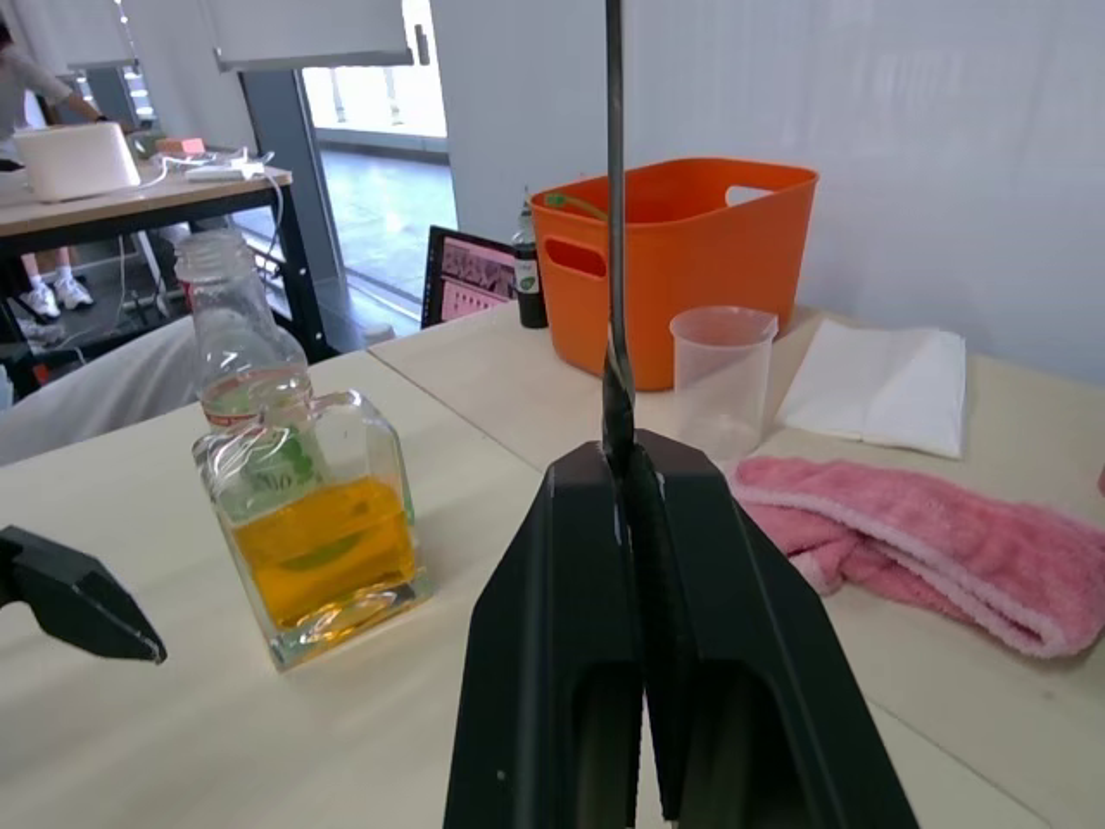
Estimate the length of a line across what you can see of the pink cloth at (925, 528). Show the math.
True span ≈ 6.9 cm
Edges: (904, 601), (940, 480)
Span in the image = √((940 - 904)² + (601 - 480)²) = 126 px
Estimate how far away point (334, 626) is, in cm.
34.9
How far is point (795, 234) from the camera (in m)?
0.607
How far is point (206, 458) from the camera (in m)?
0.309
